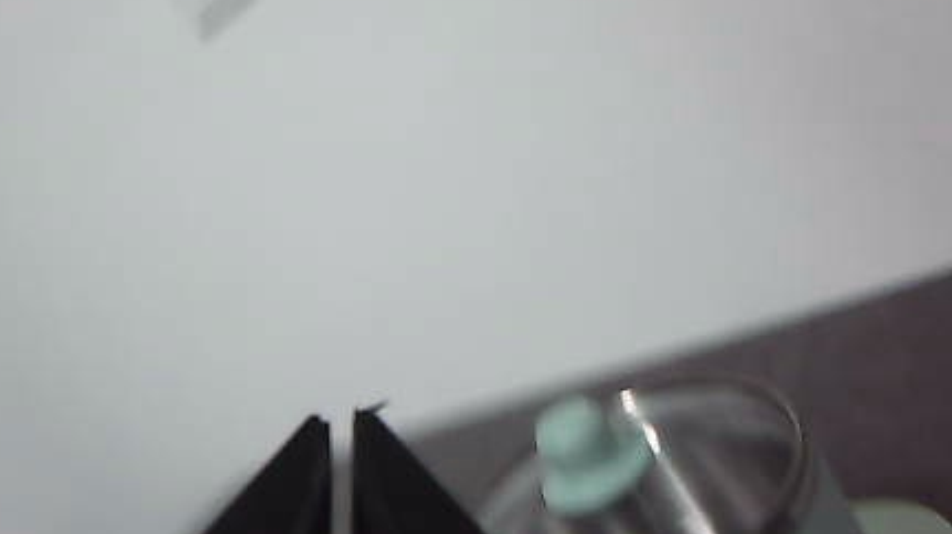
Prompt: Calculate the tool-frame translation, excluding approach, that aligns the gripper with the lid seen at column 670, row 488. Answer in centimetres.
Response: You'd move 14.3 cm to the right and 19.5 cm down.

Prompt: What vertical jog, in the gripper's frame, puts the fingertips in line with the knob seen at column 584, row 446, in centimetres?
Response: Go 15.9 cm down.

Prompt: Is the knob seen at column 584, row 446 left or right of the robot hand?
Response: Going by the photo, right.

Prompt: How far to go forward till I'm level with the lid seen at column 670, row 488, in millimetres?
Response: Close to 252 mm.

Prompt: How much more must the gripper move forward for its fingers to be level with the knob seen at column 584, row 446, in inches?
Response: Roughly 9.1 in.

